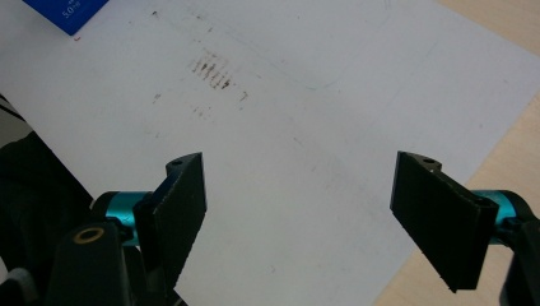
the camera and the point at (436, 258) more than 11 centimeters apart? no
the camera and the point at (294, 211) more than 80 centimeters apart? no
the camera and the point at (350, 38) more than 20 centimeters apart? yes
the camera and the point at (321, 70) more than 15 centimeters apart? yes
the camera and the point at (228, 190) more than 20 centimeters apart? yes
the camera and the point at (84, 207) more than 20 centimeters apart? yes
